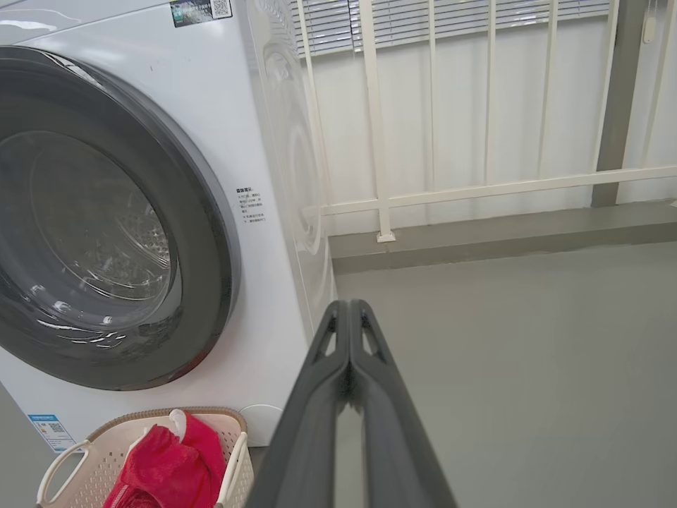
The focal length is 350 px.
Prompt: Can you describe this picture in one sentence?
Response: A gripper points over a grey floor beside a white front-loading washing machine, with a basket of cloth in front of it and a railing behind.

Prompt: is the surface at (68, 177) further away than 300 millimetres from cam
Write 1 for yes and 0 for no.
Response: 1

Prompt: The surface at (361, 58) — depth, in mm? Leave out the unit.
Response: 1289

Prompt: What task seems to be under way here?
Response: It looks like laundry is being handled, perhaps to load the washing machine.

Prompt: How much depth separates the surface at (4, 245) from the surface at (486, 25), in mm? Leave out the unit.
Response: 717

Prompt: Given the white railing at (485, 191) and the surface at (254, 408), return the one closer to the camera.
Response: surface at (254, 408)

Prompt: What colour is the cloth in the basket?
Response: Mostly red, with some white

